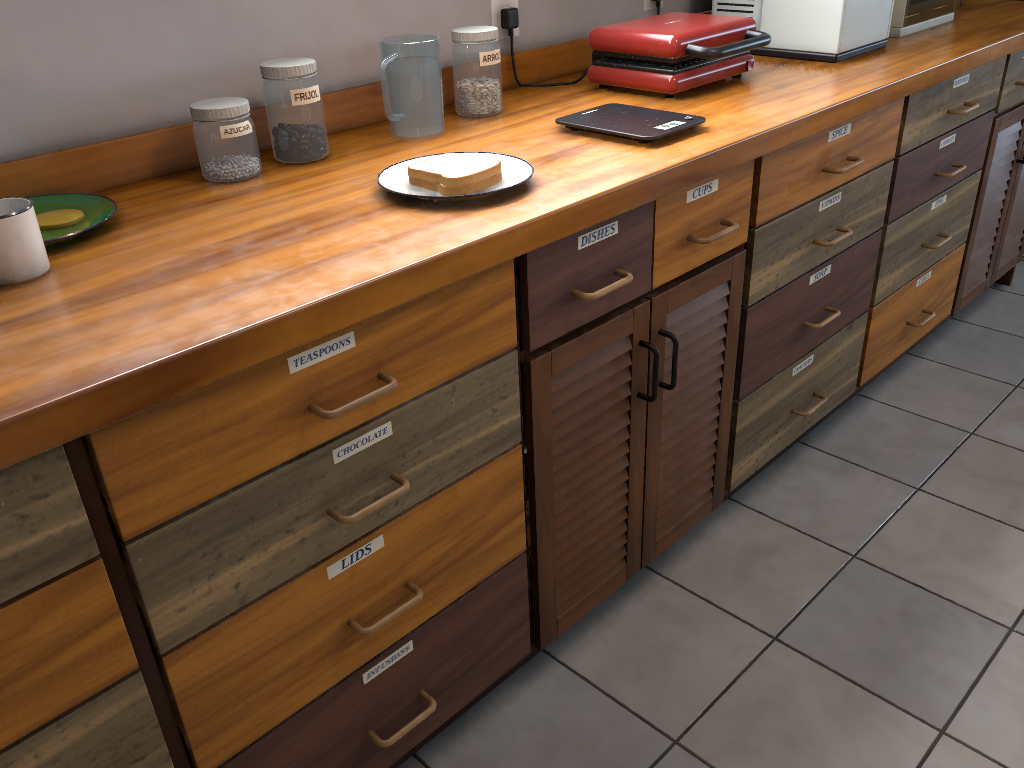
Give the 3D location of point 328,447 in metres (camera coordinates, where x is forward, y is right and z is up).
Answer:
(1.067, -0.220, -0.076)

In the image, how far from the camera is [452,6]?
1751mm

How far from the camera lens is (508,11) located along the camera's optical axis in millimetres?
1827

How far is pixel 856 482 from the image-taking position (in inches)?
84.01

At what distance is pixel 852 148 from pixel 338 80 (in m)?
1.03

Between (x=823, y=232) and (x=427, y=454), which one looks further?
(x=823, y=232)

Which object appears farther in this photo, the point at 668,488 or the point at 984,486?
the point at 984,486

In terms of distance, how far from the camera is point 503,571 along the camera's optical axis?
141.3 centimetres

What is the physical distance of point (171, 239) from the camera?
1.16 metres

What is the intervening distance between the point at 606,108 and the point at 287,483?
0.96 m

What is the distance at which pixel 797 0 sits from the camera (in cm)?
200.7

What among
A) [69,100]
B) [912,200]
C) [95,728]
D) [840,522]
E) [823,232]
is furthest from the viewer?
[912,200]

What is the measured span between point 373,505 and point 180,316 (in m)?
0.33

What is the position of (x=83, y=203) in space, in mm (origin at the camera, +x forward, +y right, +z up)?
(1278, -615, 259)

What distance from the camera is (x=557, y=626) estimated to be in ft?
5.22

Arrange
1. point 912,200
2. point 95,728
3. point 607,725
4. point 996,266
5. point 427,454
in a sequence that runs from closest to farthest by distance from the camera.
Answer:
1. point 95,728
2. point 427,454
3. point 607,725
4. point 912,200
5. point 996,266

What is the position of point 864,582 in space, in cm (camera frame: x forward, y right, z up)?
(183.5, 72.6, -40.9)

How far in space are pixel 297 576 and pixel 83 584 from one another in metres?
0.27

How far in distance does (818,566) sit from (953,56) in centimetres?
118.9

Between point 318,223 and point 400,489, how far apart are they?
37.3 centimetres

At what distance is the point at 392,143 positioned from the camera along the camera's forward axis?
154.7 centimetres

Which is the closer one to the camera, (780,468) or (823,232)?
(823,232)

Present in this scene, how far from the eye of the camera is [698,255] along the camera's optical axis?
1.53 metres
